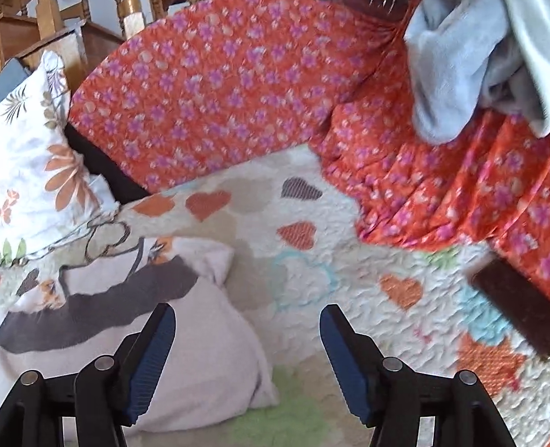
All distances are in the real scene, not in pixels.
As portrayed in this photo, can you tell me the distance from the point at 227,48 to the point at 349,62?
0.848ft

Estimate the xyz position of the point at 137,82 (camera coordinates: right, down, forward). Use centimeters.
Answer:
(-26.8, -28.8, 45.5)

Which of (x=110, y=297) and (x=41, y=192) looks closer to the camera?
(x=110, y=297)

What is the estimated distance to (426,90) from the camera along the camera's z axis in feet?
0.934

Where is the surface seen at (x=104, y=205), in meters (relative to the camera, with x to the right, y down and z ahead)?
(-0.362, -0.042, 0.512)

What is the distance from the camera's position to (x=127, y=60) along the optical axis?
1.389ft

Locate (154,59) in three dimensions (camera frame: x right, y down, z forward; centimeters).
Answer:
(-22.8, -33.0, 44.2)

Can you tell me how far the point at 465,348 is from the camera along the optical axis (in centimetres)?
22.0

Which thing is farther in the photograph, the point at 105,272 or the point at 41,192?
the point at 41,192

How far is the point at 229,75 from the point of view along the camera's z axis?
0.504 meters

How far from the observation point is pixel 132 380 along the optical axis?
0.062 m

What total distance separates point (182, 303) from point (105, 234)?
0.274 meters

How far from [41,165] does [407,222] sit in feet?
2.193

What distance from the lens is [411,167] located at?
42.8cm

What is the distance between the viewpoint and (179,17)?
0.409 metres

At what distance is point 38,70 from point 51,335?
531mm

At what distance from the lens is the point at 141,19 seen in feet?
1.658

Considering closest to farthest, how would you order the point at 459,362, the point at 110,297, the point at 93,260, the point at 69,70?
1. the point at 459,362
2. the point at 110,297
3. the point at 93,260
4. the point at 69,70

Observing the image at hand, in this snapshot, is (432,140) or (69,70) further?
(69,70)

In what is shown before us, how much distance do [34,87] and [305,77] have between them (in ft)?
1.913

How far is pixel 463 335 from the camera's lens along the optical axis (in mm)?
233

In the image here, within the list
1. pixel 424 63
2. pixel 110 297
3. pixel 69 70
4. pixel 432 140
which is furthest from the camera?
pixel 69 70

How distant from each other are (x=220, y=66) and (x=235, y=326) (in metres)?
0.486
